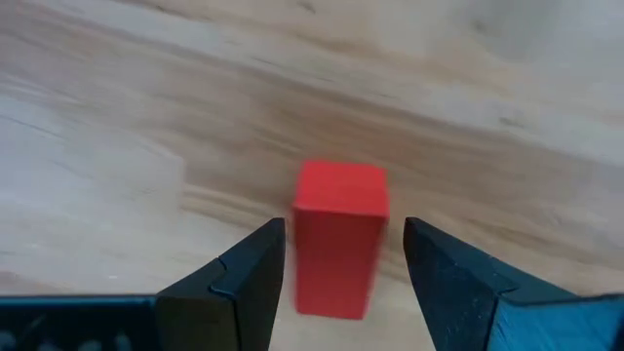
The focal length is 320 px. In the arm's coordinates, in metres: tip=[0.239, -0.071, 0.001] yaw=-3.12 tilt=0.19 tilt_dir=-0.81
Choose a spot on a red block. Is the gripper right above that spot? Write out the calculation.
Red block: at (341, 199)
Spot straight below the gripper: (349, 230)
Offset right in the image ≈ -0.003 m
Offset up in the image ≈ 0.012 m
Image right, in the arm's axes = (cos(yaw), sin(yaw)) = (cos(-3.12), sin(-3.12)) = (-1.000, -0.022)
Image up, in the arm's axes = (-sin(yaw), cos(yaw)) = (0.022, -1.000)
Move = offset right · image right + offset up · image up = -0.003 · (-1.000, -0.022) + 0.012 · (0.022, -1.000) = (0.003, -0.012) m
Target = tip + move = (0.239, -0.071) + (0.003, -0.012) = (0.242, -0.083) m
Distance to move = √(0.003² + (-0.012)²) = 0.012 m
Lined up (within 0.02 m)? 0.012 < 0.02, so yes
